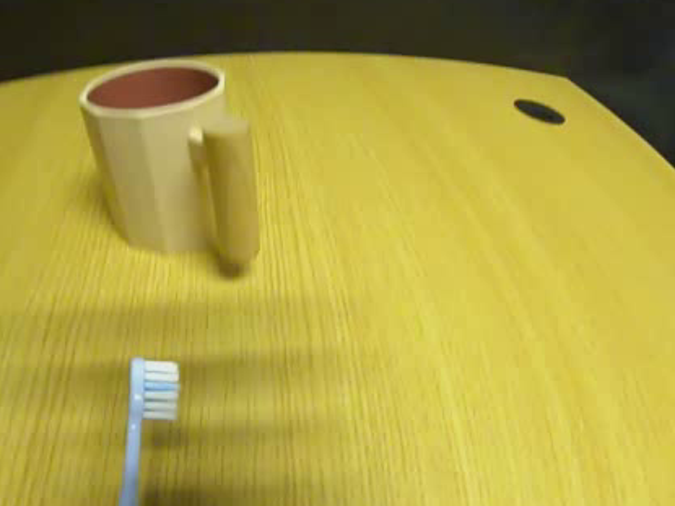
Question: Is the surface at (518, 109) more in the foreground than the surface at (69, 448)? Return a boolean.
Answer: False

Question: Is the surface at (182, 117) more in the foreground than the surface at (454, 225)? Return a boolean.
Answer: True

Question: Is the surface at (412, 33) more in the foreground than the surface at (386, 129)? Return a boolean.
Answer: False

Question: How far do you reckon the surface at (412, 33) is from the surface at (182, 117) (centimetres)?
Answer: 42 cm

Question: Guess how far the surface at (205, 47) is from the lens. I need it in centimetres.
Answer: 53 cm

